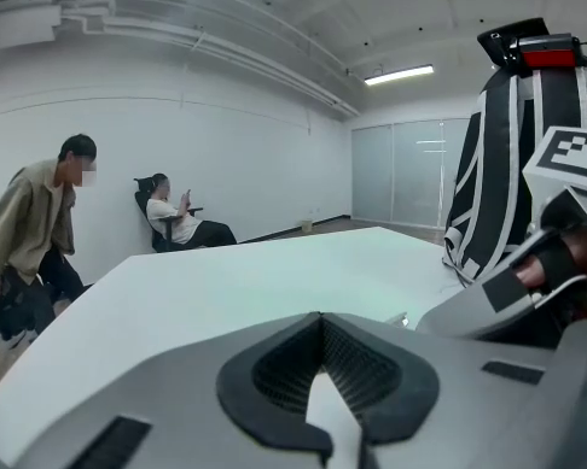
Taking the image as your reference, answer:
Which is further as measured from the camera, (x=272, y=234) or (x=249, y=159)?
(x=272, y=234)

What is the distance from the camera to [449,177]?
9.131ft

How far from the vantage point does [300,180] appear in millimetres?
3528

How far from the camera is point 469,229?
212 millimetres

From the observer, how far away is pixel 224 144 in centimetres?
240.0

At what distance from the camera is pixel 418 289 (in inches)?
10.48

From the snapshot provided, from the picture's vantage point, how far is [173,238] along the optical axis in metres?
1.743

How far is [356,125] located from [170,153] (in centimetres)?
417.9

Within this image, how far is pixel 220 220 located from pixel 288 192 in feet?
4.466

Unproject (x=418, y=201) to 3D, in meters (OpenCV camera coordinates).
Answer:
(2.703, -0.708, 3.379)

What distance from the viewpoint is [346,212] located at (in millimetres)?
4804

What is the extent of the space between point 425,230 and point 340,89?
3807mm

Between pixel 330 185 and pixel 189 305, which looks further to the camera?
pixel 330 185

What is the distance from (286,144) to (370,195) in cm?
241.3

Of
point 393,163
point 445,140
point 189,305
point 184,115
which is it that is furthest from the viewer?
point 393,163

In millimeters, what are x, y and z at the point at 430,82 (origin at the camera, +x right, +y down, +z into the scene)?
(2810, -3285, 2502)

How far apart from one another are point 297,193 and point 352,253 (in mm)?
3212

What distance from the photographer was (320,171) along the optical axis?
3896 millimetres

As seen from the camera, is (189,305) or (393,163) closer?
(189,305)

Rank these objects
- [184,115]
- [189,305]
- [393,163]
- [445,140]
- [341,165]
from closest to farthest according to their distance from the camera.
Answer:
[189,305] < [184,115] < [445,140] < [393,163] < [341,165]

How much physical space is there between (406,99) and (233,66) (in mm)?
3575

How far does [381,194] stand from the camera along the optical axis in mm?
4005

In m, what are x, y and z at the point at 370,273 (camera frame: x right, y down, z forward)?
(0.154, 0.080, 0.347)
